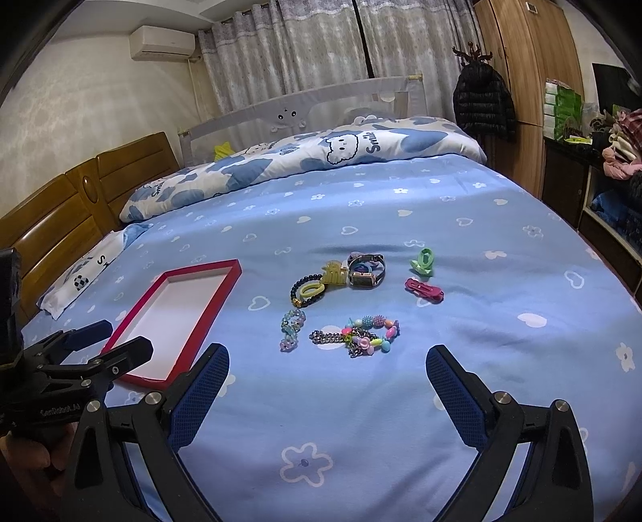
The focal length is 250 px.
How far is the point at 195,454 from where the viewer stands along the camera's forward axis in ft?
0.553

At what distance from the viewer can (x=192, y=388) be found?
0.242 feet

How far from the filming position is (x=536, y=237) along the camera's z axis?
0.329 meters

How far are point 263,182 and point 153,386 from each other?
101.0 centimetres

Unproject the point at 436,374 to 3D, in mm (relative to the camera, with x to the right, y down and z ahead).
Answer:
(50, 45, 98)

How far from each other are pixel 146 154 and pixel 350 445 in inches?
81.44

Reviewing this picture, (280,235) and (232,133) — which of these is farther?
(232,133)

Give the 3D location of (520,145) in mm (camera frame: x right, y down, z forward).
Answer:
(1566, -1042, 1315)

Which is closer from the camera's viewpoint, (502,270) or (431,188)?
(502,270)

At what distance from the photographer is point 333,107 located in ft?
4.544

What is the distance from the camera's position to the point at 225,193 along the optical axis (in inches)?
42.46

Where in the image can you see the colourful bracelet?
(370, 331)

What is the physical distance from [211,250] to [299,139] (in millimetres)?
963

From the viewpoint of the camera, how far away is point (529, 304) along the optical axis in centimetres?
23.3

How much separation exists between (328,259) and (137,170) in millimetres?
1726

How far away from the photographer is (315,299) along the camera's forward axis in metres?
0.357

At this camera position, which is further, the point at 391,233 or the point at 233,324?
the point at 391,233

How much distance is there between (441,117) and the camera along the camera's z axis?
5.817ft
